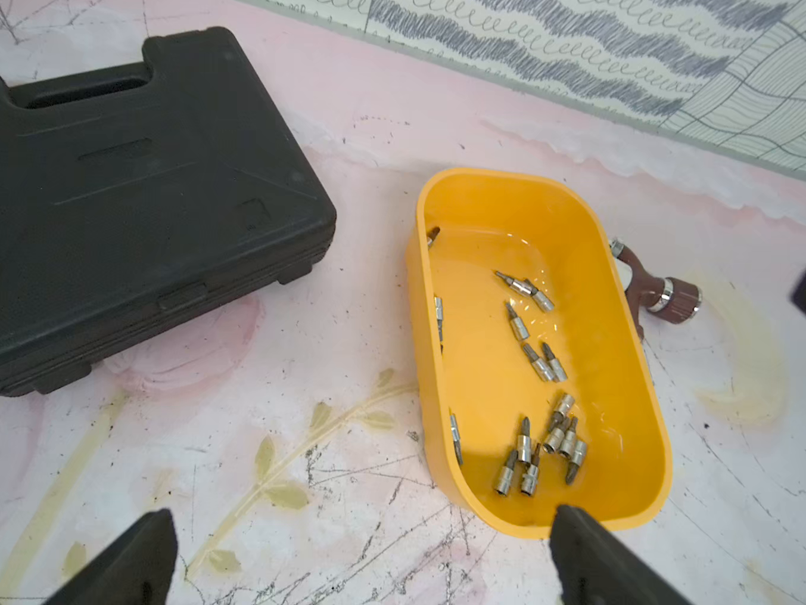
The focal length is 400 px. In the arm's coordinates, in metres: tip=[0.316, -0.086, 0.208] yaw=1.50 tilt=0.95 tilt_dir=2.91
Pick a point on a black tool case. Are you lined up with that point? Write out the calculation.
Black tool case: pixel (106, 199)
Going straight down, the gripper lands at: (298, 523)
Error right in the picture: about -0.132 m
Error up in the picture: about 0.162 m
Picture right, in the arm's axes = (cos(yaw), sin(yaw)) = (cos(1.50), sin(1.50)) = (0.071, 0.997)
Picture up, in the arm's axes = (-sin(yaw), cos(yaw)) = (-0.997, 0.071)
Move = error right * picture right + error up * picture up = -0.132 * (0.071, 0.997) + 0.162 * (-0.997, 0.071) = (-0.171, -0.120) m
Target = tip + move = (0.316, -0.086) + (-0.171, -0.120) = (0.145, -0.206) m
Distance to move = sqrt((-0.171)^2 + (-0.120)^2) = 0.209 m
Lined up (within 0.02 m)? 0.209 >= 0.02, so no
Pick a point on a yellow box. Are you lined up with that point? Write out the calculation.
Yellow box: pixel (515, 224)
Going straight down, the gripper lands at: (298, 523)
Error right in the picture: about 0.180 m
Error up in the picture: about 0.230 m
Picture right, in the arm's axes = (cos(yaw), sin(yaw)) = (cos(1.50), sin(1.50)) = (0.071, 0.997)
Picture up, in the arm's axes = (-sin(yaw), cos(yaw)) = (-0.997, 0.071)
Move = error right * picture right + error up * picture up = 0.180 * (0.071, 0.997) + 0.230 * (-0.997, 0.071) = (-0.217, 0.196) m
Target = tip + move = (0.316, -0.086) + (-0.217, 0.196) = (0.099, 0.110) m
Distance to move = sqrt((-0.217)^2 + 0.196^2) = 0.292 m
Lined up (within 0.02 m)? 0.292 >= 0.02, so no
